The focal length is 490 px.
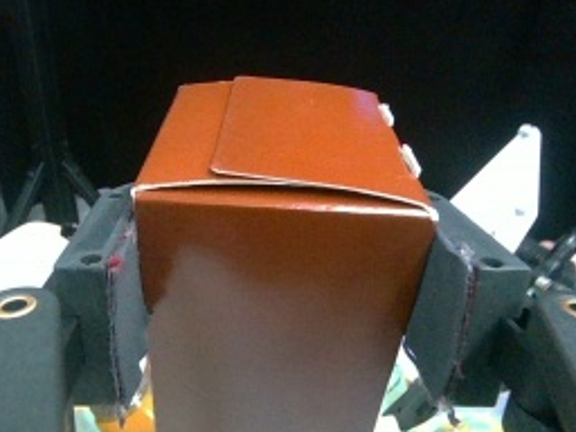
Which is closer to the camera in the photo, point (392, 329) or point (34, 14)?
point (392, 329)

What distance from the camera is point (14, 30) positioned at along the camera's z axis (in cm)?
120.7

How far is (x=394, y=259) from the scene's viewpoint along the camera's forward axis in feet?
0.287

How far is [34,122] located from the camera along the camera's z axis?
52.48 inches

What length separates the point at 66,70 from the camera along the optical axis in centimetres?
137.3

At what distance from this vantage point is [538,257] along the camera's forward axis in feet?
0.925

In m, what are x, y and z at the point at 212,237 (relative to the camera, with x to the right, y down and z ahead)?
(-0.013, 0.004, 0.082)

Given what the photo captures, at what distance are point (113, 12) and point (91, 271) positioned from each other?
1.408m

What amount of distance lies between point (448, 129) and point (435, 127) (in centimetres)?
2.9

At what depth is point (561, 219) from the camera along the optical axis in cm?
116.0

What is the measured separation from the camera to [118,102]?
1393 millimetres

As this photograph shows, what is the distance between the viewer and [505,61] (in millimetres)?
1055

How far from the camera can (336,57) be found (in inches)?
45.35

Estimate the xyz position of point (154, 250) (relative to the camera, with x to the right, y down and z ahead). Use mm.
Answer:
(-23, 6, 83)

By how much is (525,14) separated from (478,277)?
1.104 m

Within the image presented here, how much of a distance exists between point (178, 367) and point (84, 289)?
36mm

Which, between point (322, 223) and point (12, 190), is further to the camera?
point (12, 190)

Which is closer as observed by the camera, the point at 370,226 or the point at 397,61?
the point at 370,226

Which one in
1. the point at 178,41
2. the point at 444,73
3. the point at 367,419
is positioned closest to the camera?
the point at 367,419

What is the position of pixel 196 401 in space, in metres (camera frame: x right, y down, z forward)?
(-0.020, 0.040, 0.103)

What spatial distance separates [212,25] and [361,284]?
1245 millimetres

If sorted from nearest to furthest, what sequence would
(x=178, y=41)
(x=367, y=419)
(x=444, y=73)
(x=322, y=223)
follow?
(x=322, y=223)
(x=367, y=419)
(x=444, y=73)
(x=178, y=41)

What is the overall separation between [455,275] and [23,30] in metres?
1.427
